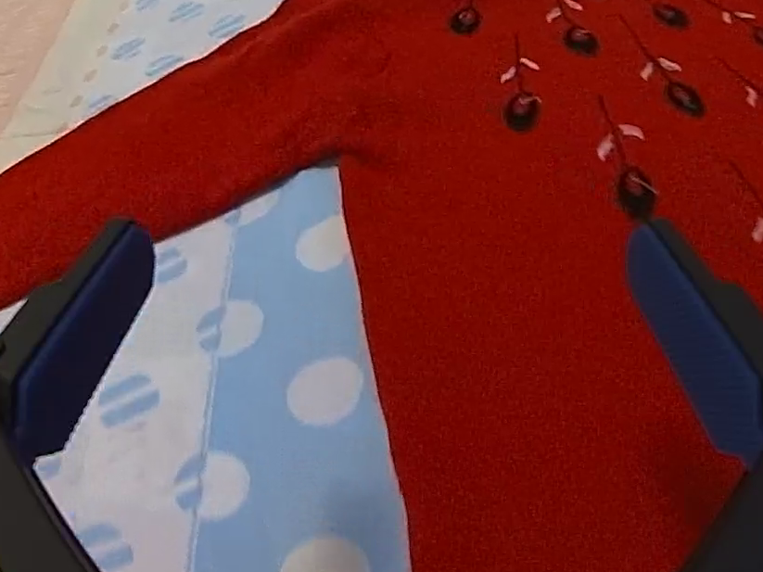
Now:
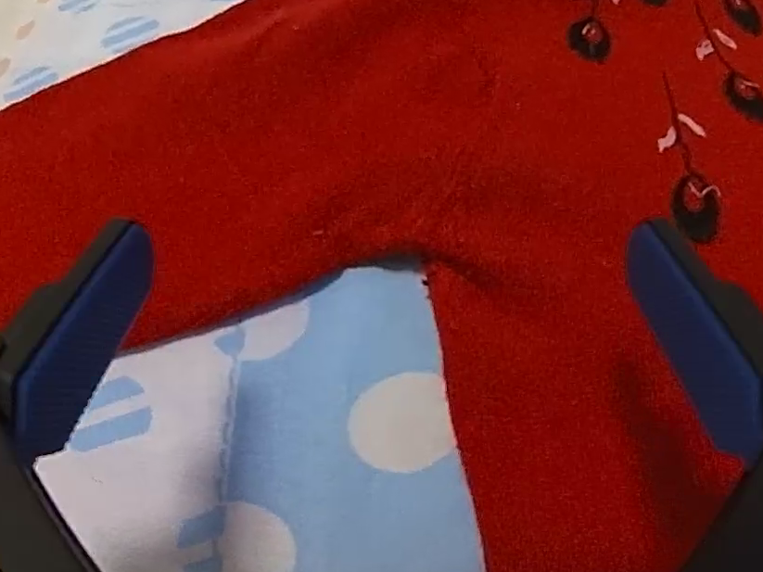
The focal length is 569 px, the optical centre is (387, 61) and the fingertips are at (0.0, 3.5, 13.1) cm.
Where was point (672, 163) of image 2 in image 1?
[509, 88]
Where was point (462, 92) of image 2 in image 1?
[370, 64]
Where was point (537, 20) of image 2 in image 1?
[425, 14]
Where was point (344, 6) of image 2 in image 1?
[298, 26]
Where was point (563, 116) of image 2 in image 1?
[435, 69]
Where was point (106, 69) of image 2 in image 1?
[147, 91]
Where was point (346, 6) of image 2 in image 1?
[299, 25]
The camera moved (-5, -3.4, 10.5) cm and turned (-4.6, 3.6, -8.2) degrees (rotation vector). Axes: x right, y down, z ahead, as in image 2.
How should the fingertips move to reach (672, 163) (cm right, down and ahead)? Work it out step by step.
In image 1: (509, 88)
Lens distortion: too large to triangulate
Estimated depth ~ 15.9 cm
Right of the camera ~ 8.9 cm
Down from the camera ~ 3.2 cm
Offset = (right, down, depth) - fingertips = (8.9, 3.2, 15.9) - (0.0, 3.5, 13.1) = (8.9, -0.3, 2.8) cm
Is that point where the fingertips would close? no
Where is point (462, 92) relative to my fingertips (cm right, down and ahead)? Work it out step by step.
In image 1: (370, 64)
Lens distortion: small
Corrected for the turn = (370, 64) rotated by (4.6, -3.6, 8.2) degrees = (337, 13)
Parallax in x = 337 - 462 = -125 px
Pixels from centre = 337 - 387 = -50 px
Depth = (focal length * move right - pixels from centre * move ahead) / parallax = (569 * (-5) - (-50) * 10.5) / (-125) = (-2845 - (-525)) / (-125) = -2320 / (-125) = 18.6 cm
Right of the camera = (x - centre x) * depth / focal length = (462 - 387) * 18.6 / 569 = 2.5 cm
Down from the camera = (y - centre y) * depth / focal length = (92 - 61) * 18.6 / 569 = 1.0 cm
Offset = (right, down, depth) - fingertips = (2.5, 1.0, 18.6) - (0.0, 3.5, 13.1) = (2.5, -2.5, 5.5) cm
Is that point where the fingertips would close? no
